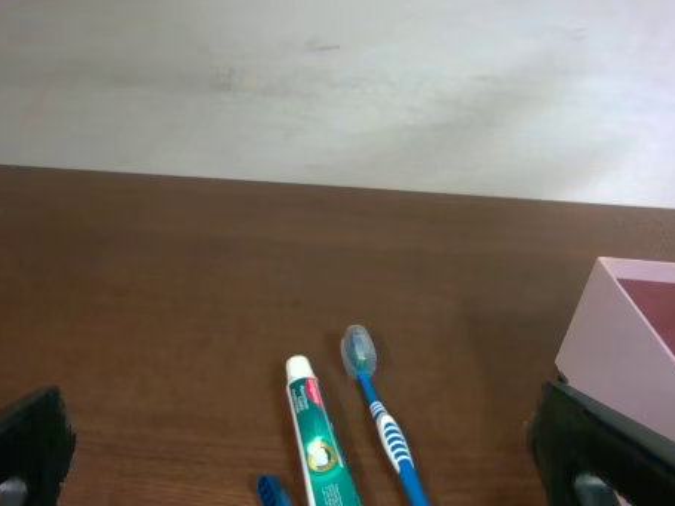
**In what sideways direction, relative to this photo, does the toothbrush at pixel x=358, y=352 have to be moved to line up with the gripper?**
Left

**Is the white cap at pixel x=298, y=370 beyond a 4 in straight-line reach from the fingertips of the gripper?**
Yes

